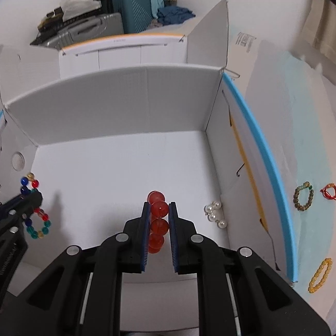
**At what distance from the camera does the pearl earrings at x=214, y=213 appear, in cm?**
20.1

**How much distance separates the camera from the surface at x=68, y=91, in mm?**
163

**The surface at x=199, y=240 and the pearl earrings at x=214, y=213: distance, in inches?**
5.3

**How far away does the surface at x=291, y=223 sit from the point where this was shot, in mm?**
85

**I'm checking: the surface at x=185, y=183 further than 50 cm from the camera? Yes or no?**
No

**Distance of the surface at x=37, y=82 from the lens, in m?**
0.218

